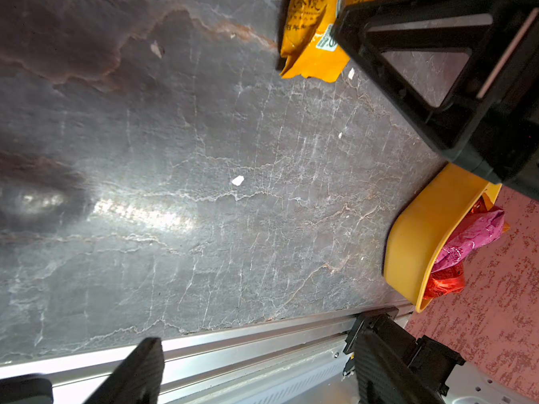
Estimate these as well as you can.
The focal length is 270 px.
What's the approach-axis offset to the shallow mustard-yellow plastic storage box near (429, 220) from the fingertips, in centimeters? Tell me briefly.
Around 23.2 cm forward.
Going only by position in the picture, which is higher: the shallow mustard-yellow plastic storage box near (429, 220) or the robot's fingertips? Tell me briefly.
The shallow mustard-yellow plastic storage box near (429, 220) is higher in the picture.
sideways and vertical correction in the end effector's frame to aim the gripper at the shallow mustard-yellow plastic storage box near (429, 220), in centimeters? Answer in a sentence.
Move the gripper 21.8 cm to the right and 9.4 cm down.
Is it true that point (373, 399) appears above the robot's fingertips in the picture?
No.
